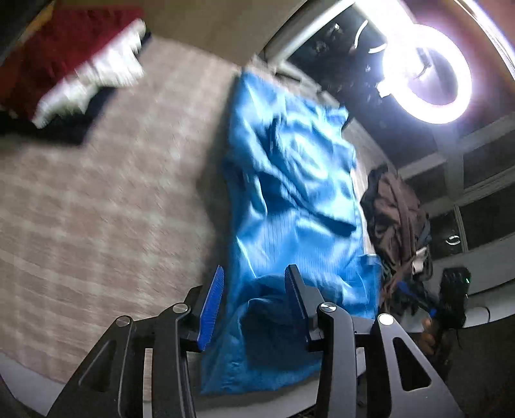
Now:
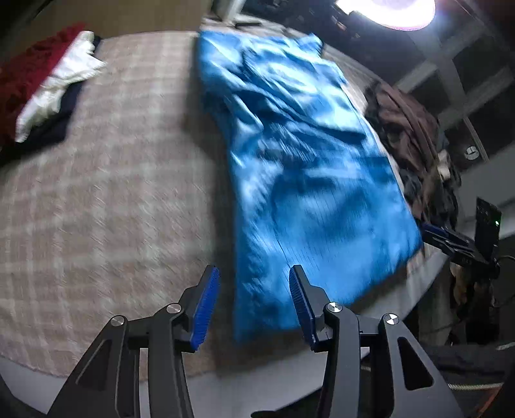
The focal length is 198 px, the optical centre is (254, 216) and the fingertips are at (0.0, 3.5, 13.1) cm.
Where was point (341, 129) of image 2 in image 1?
[336, 219]
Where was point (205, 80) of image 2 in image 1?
[232, 142]
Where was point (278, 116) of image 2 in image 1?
[284, 201]
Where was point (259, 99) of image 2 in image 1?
[275, 182]
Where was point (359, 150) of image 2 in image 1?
[345, 243]
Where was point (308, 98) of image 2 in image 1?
[317, 185]
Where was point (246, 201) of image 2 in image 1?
[237, 287]
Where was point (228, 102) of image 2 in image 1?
[246, 179]
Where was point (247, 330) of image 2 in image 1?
[213, 390]
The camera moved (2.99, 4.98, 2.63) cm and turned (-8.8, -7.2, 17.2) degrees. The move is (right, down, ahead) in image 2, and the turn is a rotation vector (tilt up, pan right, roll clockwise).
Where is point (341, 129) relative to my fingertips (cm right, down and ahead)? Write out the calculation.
Match in image 1: (336, 219)
Lens distortion: too large to triangulate
Depth by eye ≈ 26.3 cm
Right of the camera ≈ 13.5 cm
Down from the camera ≈ -13.5 cm
From the fingertips = (right, down, depth) - fingertips = (13.5, -13.5, 26.3) - (0.0, 3.5, 13.1) = (13.5, -17.0, 13.2) cm
Would the fingertips close on that exact spot? no
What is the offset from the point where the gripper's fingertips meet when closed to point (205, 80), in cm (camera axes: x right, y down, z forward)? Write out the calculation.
Match in image 1: (232, 142)
Lens distortion: too large to triangulate
Depth by eye ≈ 19.9 cm
Right of the camera ≈ -6.2 cm
Down from the camera ≈ -17.2 cm
From the fingertips = (right, down, depth) - fingertips = (-6.2, -17.2, 19.9) - (0.0, 3.5, 13.1) = (-6.2, -20.7, 6.8) cm
Would the fingertips close on that exact spot? no
